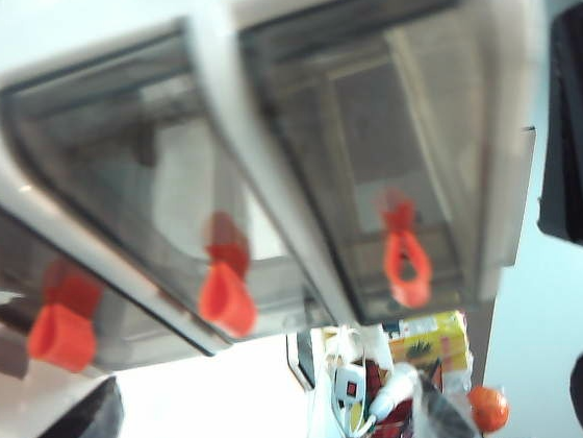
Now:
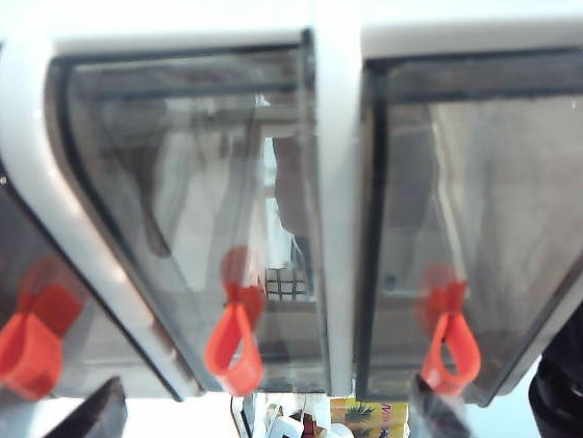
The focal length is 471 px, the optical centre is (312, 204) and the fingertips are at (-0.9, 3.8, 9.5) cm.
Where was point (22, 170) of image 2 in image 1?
out of view
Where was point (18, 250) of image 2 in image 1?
[31, 256]
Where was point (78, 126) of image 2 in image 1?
[32, 143]
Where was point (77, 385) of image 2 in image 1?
[125, 359]
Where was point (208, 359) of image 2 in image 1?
[203, 309]
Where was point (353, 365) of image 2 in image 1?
[343, 295]
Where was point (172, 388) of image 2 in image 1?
[198, 345]
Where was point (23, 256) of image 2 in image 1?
[37, 259]
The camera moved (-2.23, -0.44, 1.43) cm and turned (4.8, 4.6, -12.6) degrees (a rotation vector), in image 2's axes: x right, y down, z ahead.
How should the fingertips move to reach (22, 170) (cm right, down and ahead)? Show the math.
Match in image 1: out of view, so can't triangulate
Depth by eye ≈ 7.7 cm
Right of the camera = (x - centre x) · depth / focal length = (22 - 312) · 7.7 / 471 = -4.7 cm
Down from the camera = (y - centre y) · depth / focal length = (170 - 204) · 7.7 / 471 = -0.6 cm
From the fingertips = (right, down, depth) - fingertips = (-4.7, -0.6, 7.7) - (-0.9, 3.8, 9.5) = (-3.8, -4.4, -1.8) cm
Would the fingertips close on that exact spot? no
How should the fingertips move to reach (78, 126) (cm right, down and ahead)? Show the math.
Match in image 1: (32, 143)
Lens distortion: small
Corrected for the turn = (32, 143) rotated by (-4.8, -4.6, 12.6) degrees = (0, 114)
Parallax in x = 0 - 78 = -78 px
Pixels from centre = 0 - 312 = -312 px
Depth = (focal length · move right - pixels from centre · move ahead) / parallax = (471 · (-2.23) - (-312) · 1.43) / (-78) = (-1050.33 - (-446.16)) / (-78) = -604.17 / (-78) = 7.7 cm
Right of the camera = (x - centre x) · depth / focal length = (78 - 312) · 7.7 / 471 = -3.8 cm
Down from the camera = (y - centre y) · depth / focal length = (126 - 204) · 7.7 / 471 = -1.3 cm
From the fingertips = (right, down, depth) - fingertips = (-3.8, -1.3, 7.7) - (-0.9, 3.8, 9.5) = (-2.9, -5.1, -1.8) cm
Would the fingertips close on that exact spot? no
